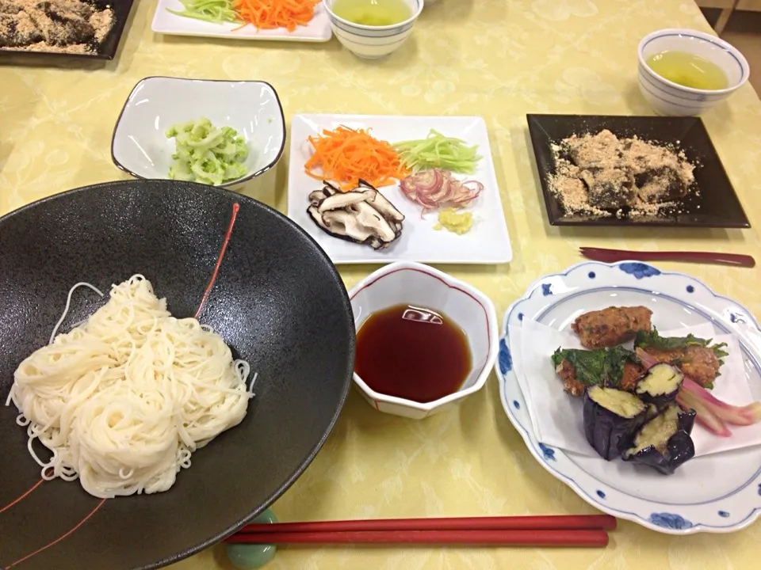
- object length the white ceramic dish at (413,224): 16.9 centimeters
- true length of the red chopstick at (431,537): 21.2 centimeters
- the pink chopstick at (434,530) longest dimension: 21.8 centimeters
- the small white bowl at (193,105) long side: 13.0 centimeters
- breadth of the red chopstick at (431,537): 0.7 centimeters
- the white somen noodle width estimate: 12.4 centimeters
